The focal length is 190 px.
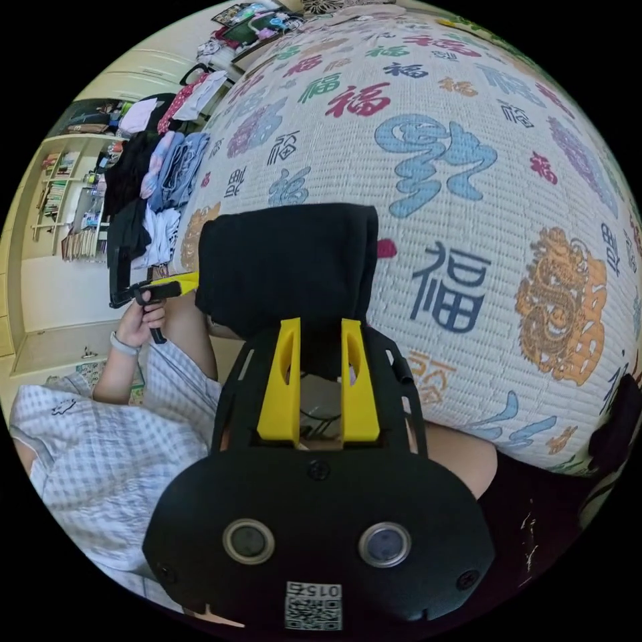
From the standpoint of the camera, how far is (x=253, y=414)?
0.064 meters

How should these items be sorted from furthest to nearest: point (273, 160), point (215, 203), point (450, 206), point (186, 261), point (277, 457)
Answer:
point (186, 261) → point (215, 203) → point (273, 160) → point (450, 206) → point (277, 457)

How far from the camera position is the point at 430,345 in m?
0.164

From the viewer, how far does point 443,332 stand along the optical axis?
157 mm

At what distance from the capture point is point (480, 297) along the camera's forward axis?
13.7 centimetres

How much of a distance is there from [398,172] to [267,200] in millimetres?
192

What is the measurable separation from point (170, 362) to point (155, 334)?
2.57 inches

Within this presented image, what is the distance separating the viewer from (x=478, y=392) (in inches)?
5.53

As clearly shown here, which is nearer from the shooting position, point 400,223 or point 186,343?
point 400,223

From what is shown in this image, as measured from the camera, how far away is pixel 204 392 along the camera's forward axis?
321mm

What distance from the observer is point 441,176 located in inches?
5.30

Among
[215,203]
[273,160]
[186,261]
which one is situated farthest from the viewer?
[186,261]

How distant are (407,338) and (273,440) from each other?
15.8cm

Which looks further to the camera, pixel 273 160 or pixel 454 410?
pixel 273 160

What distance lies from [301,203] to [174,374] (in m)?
0.374

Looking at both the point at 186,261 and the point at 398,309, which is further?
the point at 186,261

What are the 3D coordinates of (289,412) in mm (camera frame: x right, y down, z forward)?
(-12, 32, 65)

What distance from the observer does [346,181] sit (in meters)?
0.186

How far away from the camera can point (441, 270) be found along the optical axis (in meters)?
0.154

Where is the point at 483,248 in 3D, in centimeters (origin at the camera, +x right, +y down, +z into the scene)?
(15.4, -7.4, 12.9)

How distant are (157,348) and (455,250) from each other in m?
0.505

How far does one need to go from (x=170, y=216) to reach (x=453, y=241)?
670 mm

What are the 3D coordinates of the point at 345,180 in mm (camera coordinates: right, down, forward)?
(28, -176, 186)
